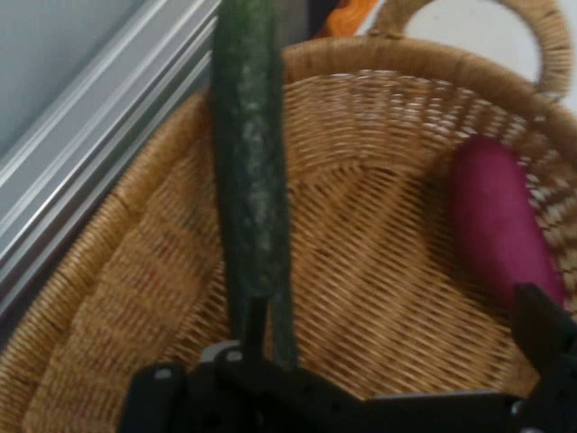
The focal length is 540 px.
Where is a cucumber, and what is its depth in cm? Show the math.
Position in the image: (247, 171)
Edges: (217, 186), (285, 182)
Apparent span = sqrt((285 - 217)**2 + (186 - 182)**2) = 68 px
Actual span ~ 3.4 cm
Distance = focal length * actual span / apparent span = 540 * 3.4 / 68 = 27.0 cm
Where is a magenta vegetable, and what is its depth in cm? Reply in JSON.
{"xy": [499, 226], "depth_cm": 29.2}
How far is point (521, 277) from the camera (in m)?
0.286
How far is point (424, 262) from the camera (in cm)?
32.4
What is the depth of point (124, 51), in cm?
43.6
